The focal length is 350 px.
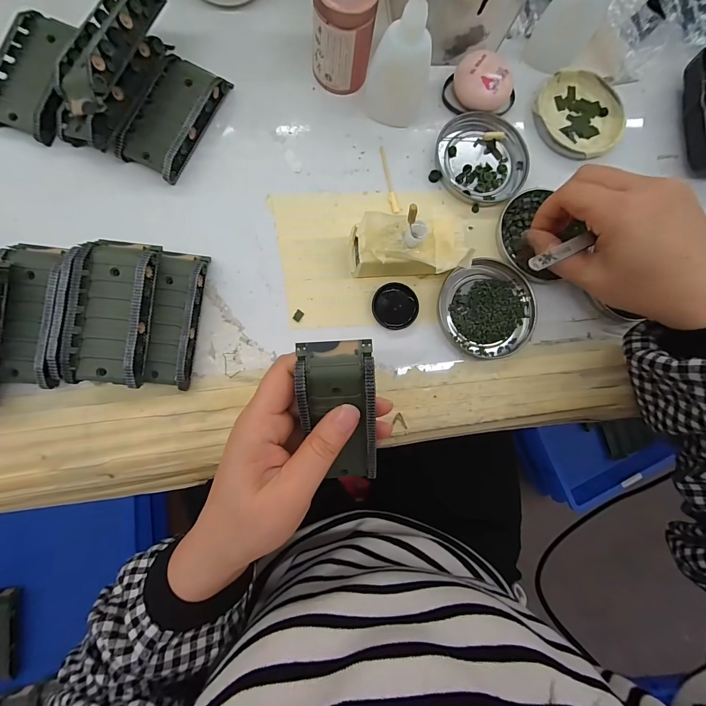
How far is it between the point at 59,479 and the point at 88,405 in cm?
5.0

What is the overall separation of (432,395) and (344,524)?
20.3 cm

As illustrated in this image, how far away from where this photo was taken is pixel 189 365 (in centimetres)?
24.4

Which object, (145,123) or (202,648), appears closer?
(202,648)

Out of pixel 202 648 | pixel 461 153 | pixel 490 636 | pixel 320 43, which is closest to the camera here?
pixel 490 636

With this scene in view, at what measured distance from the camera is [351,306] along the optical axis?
27.0 cm

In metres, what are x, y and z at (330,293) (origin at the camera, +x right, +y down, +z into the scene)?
(-0.018, -0.047, 0.269)

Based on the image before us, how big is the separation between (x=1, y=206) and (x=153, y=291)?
14.0 cm

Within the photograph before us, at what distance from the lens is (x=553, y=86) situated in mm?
313

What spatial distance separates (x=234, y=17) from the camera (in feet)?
0.93

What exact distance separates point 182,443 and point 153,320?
87 mm

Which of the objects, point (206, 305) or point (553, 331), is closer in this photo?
point (206, 305)

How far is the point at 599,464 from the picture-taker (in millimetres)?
944

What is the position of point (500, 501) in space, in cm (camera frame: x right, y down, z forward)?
(20.3, 20.5, 47.7)

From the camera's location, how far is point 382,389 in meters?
0.27

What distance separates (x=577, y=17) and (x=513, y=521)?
0.53 metres

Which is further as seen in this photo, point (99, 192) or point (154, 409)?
point (99, 192)

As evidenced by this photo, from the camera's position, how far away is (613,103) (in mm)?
311

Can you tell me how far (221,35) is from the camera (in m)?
0.28

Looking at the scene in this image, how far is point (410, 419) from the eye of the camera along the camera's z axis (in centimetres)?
26.4

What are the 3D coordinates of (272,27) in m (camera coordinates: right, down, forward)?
(-0.066, -0.270, 0.286)

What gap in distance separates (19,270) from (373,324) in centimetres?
24.3

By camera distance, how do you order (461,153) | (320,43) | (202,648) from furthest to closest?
(461,153) > (320,43) > (202,648)
